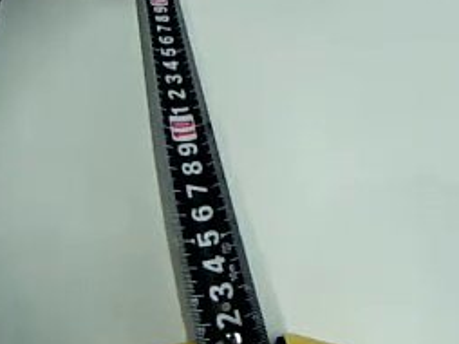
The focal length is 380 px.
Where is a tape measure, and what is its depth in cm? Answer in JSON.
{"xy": [212, 276], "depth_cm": 12.9}
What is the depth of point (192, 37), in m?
0.204
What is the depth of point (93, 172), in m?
0.166
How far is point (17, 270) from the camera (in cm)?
14.4
